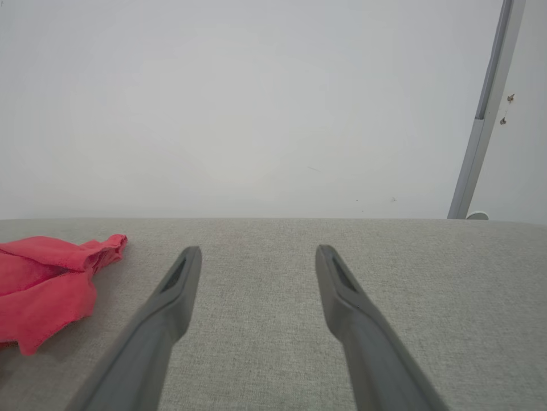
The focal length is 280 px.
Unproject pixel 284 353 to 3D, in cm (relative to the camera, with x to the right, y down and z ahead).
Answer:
(0.8, 10.7, 20.7)

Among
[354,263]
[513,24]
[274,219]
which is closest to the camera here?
[354,263]

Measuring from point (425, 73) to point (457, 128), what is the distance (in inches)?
4.27

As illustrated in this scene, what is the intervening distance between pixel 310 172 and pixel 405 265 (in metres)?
0.28

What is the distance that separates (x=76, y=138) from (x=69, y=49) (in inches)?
6.20

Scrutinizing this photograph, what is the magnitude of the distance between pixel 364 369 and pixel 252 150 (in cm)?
47.6

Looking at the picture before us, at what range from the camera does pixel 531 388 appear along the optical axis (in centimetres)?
18.3

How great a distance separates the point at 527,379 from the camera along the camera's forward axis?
0.619 ft

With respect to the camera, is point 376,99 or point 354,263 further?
point 376,99

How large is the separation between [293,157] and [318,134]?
0.06 m

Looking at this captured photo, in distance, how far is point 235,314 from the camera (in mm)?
238

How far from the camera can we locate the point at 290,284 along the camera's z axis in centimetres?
26.9

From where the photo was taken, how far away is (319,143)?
50.9cm

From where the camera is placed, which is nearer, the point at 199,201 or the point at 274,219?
the point at 274,219

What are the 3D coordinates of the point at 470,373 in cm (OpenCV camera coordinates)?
(13.1, 11.1, 19.4)

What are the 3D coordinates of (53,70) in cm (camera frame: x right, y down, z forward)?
(-38.8, -23.9, 46.2)

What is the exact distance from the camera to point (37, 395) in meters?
0.18

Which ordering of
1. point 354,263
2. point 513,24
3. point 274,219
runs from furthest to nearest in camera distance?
point 513,24 > point 274,219 > point 354,263

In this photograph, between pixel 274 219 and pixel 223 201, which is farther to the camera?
pixel 223 201

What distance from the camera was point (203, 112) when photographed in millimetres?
491

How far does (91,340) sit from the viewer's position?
22.1cm

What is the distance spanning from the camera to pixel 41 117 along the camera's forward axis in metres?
0.50

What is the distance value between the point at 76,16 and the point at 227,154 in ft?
1.09
